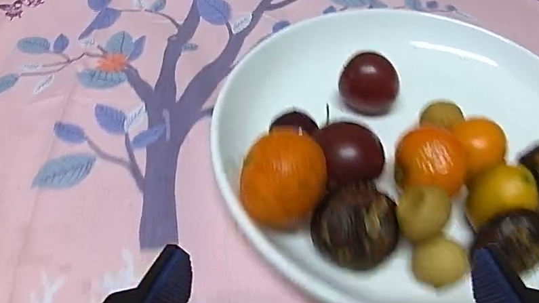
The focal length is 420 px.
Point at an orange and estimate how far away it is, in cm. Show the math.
Position in the image: (281, 181)
Edge pixels: (276, 228), (289, 128)
Span in the image = sqrt((289 - 276)^2 + (228 - 128)^2) = 101 px
Real span ≈ 4.5 cm
Distance = focal length * real span / span in the image = 420 * 4.5 / 101 = 18.7 cm
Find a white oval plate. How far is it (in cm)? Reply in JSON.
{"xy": [439, 55], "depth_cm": 31.5}
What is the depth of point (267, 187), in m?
0.177
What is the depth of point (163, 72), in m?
0.296
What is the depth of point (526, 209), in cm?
17.3
